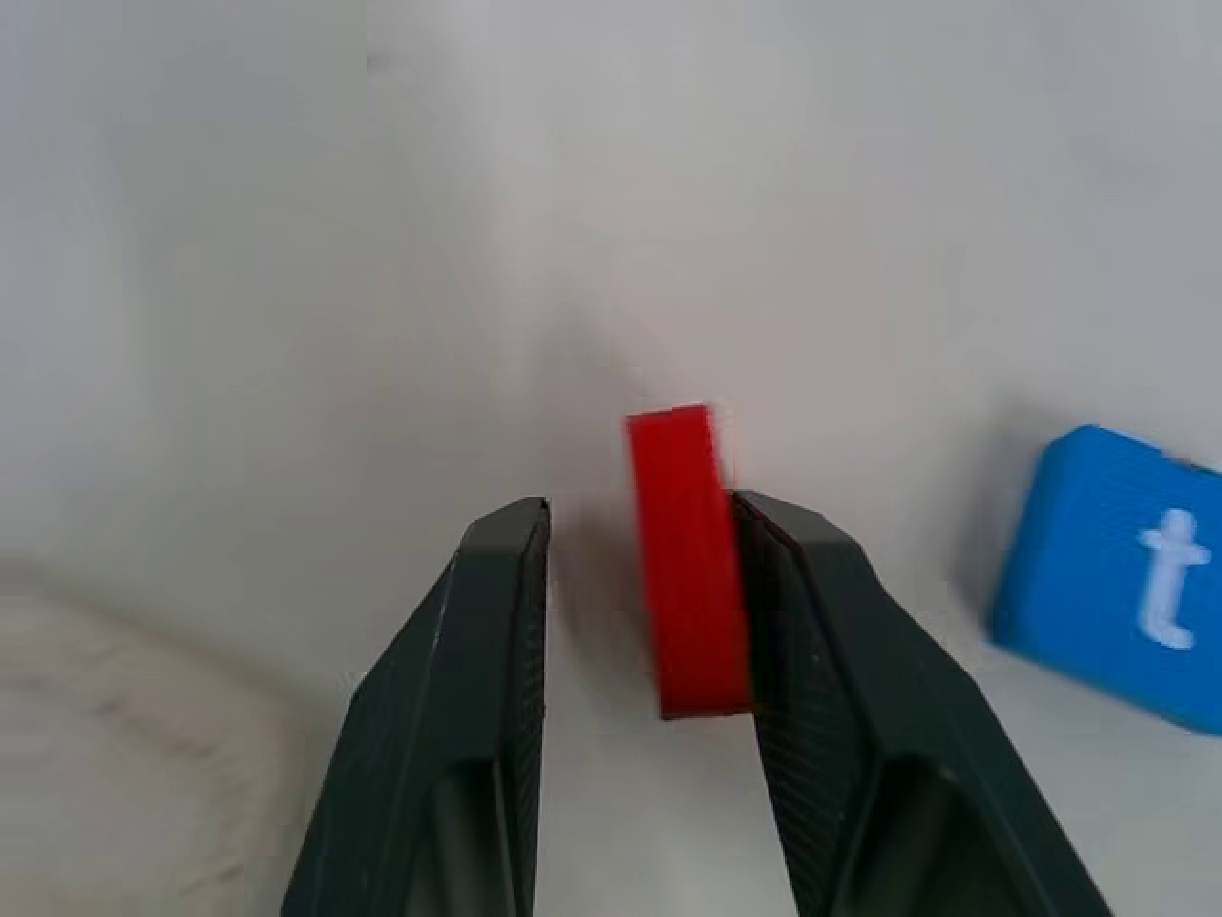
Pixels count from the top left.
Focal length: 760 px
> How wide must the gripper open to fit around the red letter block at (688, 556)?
roughly 0.011 metres
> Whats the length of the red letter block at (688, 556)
roughly 0.035 metres
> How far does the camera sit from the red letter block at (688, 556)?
roughly 0.085 metres
